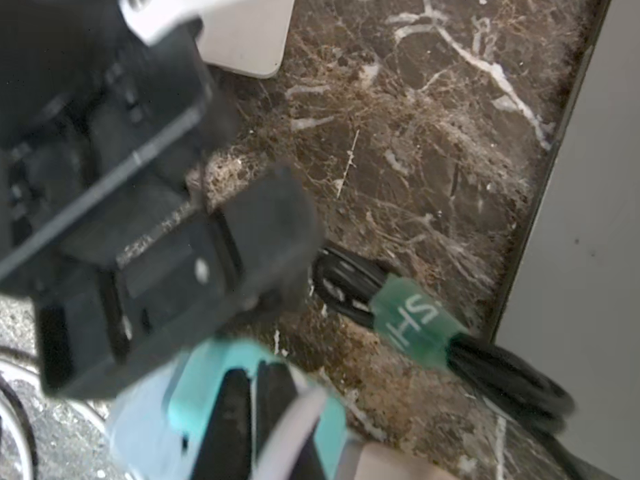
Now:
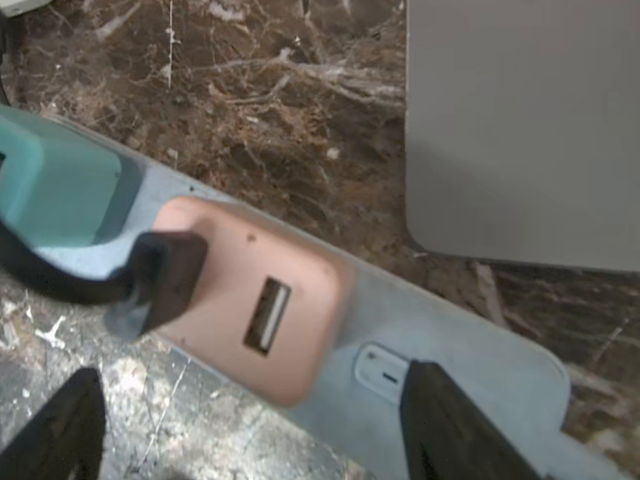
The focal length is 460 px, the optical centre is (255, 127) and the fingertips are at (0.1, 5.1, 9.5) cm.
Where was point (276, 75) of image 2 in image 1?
[417, 230]
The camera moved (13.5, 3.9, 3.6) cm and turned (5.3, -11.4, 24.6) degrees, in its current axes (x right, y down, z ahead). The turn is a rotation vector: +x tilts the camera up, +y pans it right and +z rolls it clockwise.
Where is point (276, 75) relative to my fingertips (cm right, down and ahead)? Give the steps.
In image 1: (417, 230)
Lens distortion: small
Corrected for the turn = (417, 230) rotated by (-5.3, 11.4, -24.6) degrees = (574, 180)
Disparity in x = 574 - 276 = 298 px
Pixels from centre = 574 - 255 = 319 px
Depth = (focal length · move right - pixels from centre · move ahead) / disparity = (460 · 13.5 - 319 · 3.6) / 298 = (6210 - 1148.4) / 298 = 5061.6 / 298 = 17.0 cm
Right of the camera = (x - centre x) · depth / focal length = (276 - 255) · 17.0 / 460 = 0.8 cm
Down from the camera = (y - centre y) · depth / focal length = (75 - 127) · 17.0 / 460 = -1.9 cm
From the fingertips = (right, down, depth) - fingertips = (0.8, -1.9, 17.0) - (0.1, 5.1, 9.5) = (0.7, -7.0, 7.5) cm
Would closing now pinch that exact spot? no
